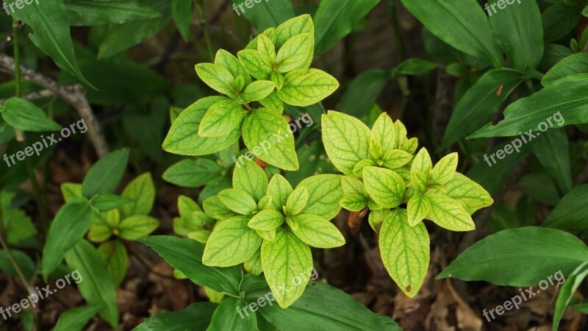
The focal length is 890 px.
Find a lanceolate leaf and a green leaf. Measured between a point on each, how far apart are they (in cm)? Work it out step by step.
Lanceolate leaf: pixel (404, 251), depth ≈ 55.3 cm
Green leaf: pixel (544, 109), depth ≈ 57.4 cm
Gap across the image ≈ 12.9 cm
Depth gap = 57.4 - 55.3 = 2.1 cm
Total distance = √(gap across the image² + depth gap²) = √(12.9² + 2.1²) = 13.1 cm
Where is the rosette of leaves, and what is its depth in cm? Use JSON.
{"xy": [399, 190], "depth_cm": 56.0}
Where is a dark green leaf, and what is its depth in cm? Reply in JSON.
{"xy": [193, 262], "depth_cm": 59.2}
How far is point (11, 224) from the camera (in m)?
0.82
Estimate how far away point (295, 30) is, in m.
0.58
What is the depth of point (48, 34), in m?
0.60
